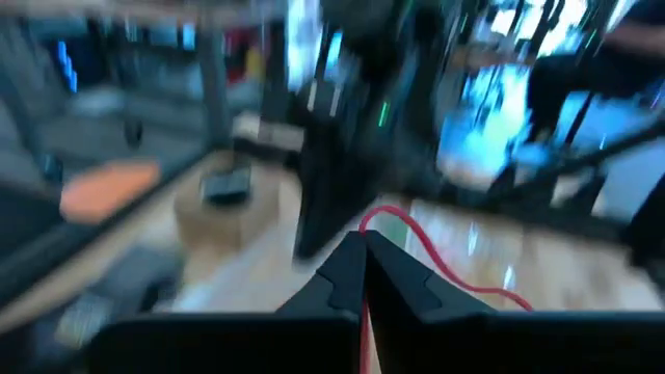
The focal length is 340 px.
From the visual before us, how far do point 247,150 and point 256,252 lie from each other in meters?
0.271

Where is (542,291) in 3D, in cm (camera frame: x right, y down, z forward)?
(27.1, 13.2, 43.5)

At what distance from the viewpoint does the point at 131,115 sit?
182.4cm

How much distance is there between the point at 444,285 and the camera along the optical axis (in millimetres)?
68

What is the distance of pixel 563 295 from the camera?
430 mm

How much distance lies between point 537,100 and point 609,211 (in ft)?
6.577

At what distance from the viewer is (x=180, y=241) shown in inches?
18.42

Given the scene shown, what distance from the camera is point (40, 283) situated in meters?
0.389

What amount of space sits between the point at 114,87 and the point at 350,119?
7.900 feet

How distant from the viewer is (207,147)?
661mm

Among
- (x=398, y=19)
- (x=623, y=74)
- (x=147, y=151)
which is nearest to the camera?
(x=398, y=19)

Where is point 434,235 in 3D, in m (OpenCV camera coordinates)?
(0.151, 0.069, 0.508)

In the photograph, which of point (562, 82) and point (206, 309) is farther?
point (562, 82)

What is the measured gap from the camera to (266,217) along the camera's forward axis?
1.603 feet

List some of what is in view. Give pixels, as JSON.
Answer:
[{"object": "red rubber band", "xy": [426, 240]}]

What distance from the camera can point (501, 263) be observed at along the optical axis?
1.546 feet

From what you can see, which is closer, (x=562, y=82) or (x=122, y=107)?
(x=122, y=107)

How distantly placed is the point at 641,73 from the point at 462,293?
244.1 centimetres
